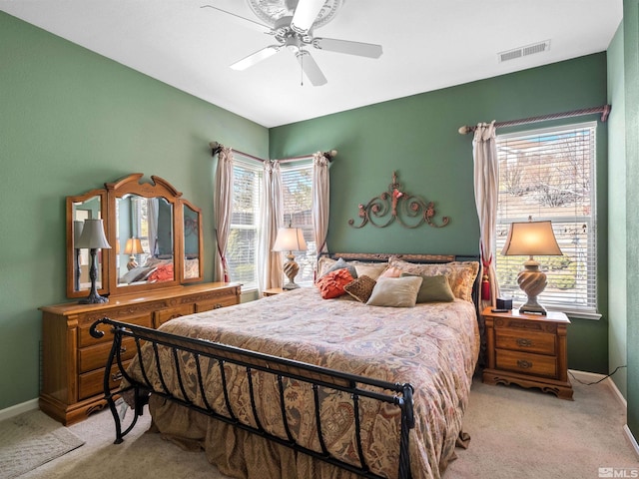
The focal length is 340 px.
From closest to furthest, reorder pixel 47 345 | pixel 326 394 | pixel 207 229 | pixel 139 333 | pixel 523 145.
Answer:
pixel 326 394, pixel 139 333, pixel 47 345, pixel 523 145, pixel 207 229

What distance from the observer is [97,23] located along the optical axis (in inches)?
104

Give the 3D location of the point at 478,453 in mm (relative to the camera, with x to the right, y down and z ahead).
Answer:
(954, 1283, 2023)

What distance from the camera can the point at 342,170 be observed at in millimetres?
4465

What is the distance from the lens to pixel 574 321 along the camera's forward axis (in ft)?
10.4

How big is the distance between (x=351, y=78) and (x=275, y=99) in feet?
3.35

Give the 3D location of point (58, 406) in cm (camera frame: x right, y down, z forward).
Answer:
(-191, 123, 247)

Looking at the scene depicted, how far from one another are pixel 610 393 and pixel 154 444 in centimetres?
350

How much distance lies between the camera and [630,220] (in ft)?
6.68

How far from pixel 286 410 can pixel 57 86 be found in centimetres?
313

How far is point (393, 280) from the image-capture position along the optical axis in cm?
307

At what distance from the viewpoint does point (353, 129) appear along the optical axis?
14.4 feet

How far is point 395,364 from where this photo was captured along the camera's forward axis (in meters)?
1.55

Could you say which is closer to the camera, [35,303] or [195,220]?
[35,303]

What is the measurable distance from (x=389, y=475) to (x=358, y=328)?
0.92m

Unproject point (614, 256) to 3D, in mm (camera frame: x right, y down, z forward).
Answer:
(2485, 147, 2846)

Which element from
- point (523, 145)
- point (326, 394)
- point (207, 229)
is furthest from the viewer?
point (207, 229)

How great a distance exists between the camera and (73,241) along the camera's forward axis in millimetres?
2805

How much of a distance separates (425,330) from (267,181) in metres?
3.40

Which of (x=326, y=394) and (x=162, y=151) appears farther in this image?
(x=162, y=151)

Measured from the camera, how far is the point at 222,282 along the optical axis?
13.1ft

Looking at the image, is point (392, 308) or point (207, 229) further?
point (207, 229)

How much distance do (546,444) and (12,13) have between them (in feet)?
15.6
